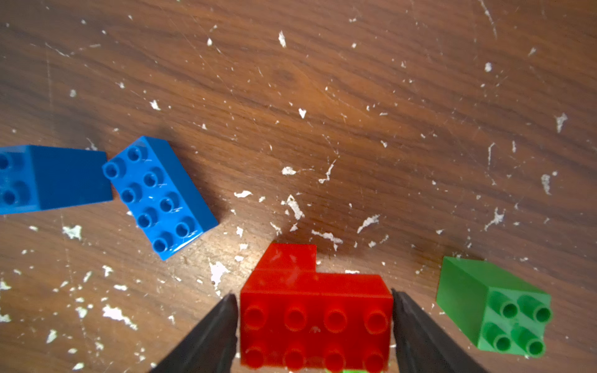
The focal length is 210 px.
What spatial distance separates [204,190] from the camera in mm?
143

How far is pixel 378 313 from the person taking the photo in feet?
0.27

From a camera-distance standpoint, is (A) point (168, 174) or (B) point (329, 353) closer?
(B) point (329, 353)

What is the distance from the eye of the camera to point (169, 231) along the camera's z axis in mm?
126

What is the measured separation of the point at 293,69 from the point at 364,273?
13.5 cm

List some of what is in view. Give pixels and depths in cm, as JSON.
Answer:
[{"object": "red oblong brick", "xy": [317, 323], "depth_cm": 8.4}, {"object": "red square brick", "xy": [286, 258], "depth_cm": 11.9}]

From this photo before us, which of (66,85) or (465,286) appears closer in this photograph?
(465,286)

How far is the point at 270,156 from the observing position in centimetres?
14.0

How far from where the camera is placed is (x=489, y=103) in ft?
0.44

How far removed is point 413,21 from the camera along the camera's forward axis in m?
0.13

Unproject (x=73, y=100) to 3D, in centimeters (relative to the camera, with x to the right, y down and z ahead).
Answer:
(-15.9, -5.6, 14.2)

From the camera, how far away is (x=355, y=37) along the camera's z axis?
0.13 meters

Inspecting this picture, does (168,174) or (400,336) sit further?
(168,174)

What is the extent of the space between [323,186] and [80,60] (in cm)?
18.1

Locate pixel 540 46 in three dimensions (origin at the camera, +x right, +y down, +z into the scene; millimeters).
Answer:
(144, -82, 129)

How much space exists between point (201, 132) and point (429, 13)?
16.2cm

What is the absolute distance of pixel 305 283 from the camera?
0.299 ft

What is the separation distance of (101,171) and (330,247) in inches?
6.32
